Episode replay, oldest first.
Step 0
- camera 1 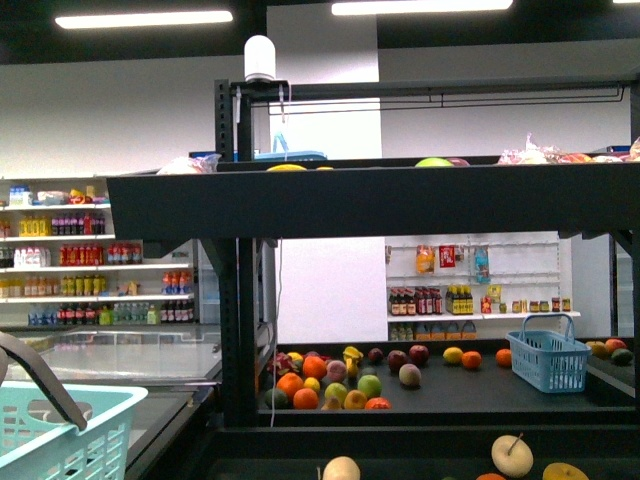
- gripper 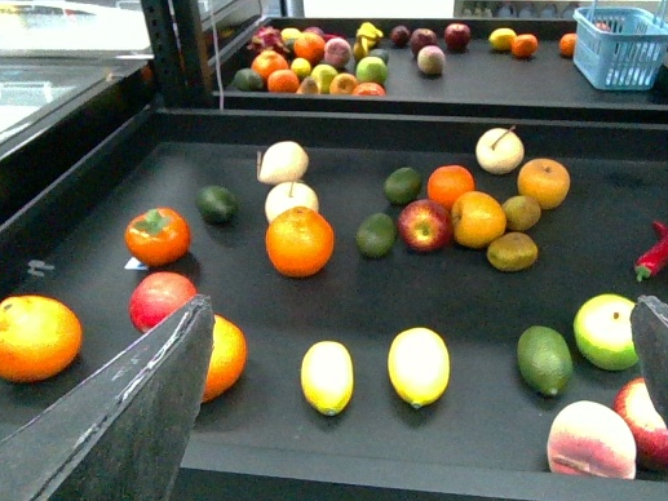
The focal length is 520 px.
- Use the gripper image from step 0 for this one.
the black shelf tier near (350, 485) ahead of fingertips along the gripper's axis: 0.179 metres
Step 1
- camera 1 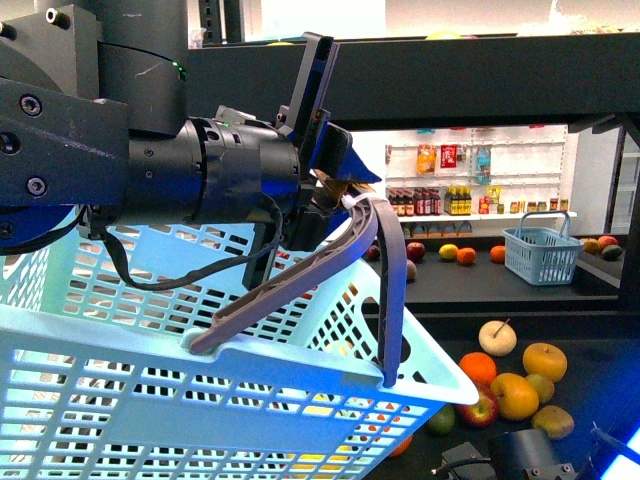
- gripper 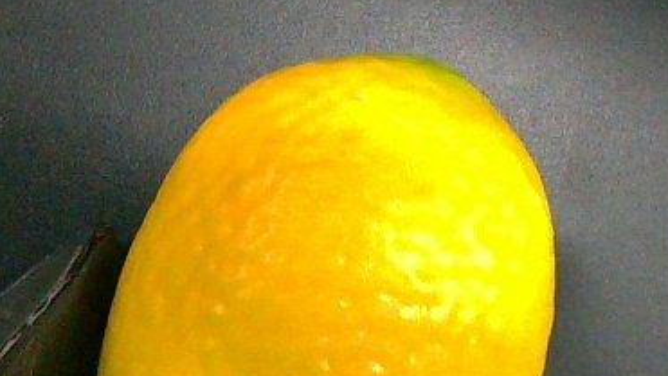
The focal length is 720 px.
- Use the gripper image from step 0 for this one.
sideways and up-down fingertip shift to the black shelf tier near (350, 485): left by 0.030 metres; down by 0.358 metres
